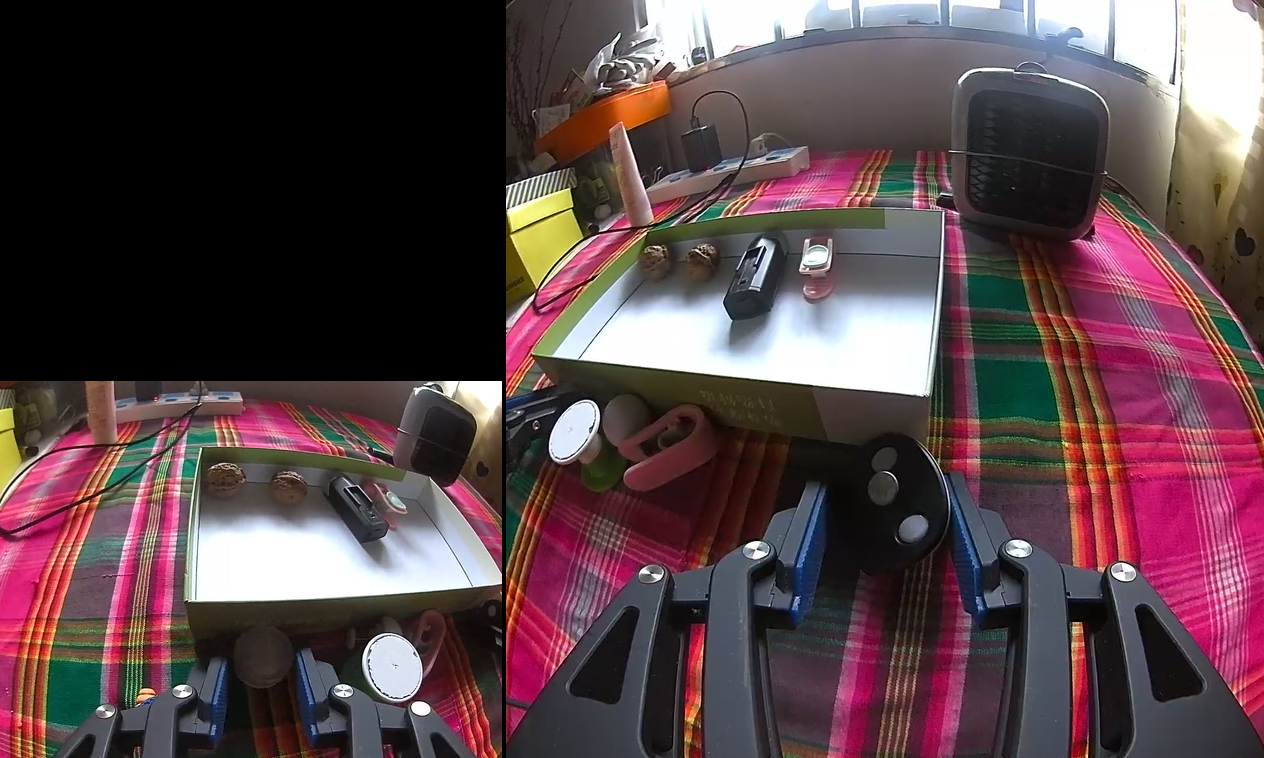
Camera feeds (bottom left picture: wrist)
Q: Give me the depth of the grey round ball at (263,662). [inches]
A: 4 in
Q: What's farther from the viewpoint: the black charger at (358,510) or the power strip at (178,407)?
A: The power strip
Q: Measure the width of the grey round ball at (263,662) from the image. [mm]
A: 29 mm
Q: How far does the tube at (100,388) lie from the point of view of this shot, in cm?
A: 19 cm
